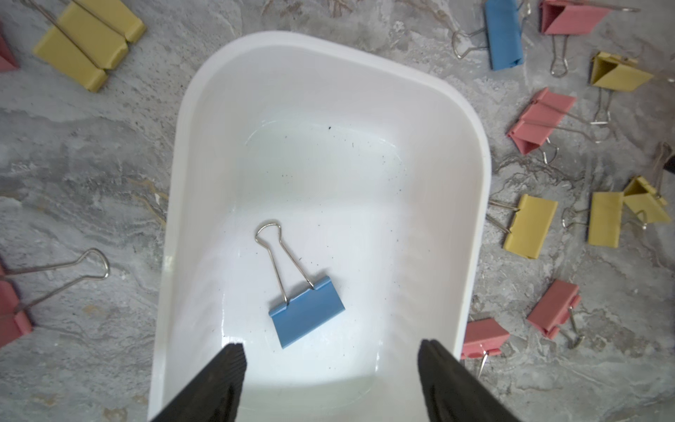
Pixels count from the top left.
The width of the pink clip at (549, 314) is 3 cm.
